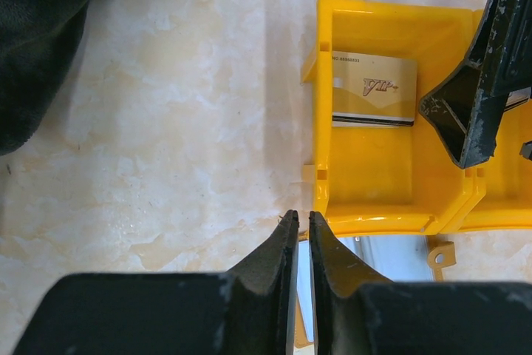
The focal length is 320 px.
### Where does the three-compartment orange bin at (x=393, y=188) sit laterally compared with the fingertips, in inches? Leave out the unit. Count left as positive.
-3.4

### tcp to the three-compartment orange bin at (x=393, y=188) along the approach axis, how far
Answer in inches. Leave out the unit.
4.4

